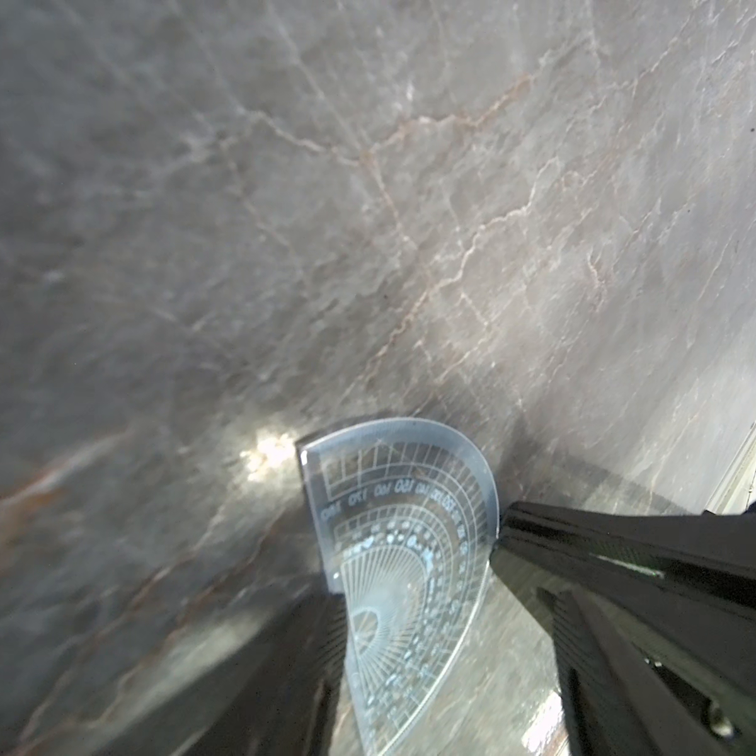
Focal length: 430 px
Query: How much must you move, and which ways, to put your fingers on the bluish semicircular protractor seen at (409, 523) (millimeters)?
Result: 8 mm to the left / 8 mm up / 18 mm forward
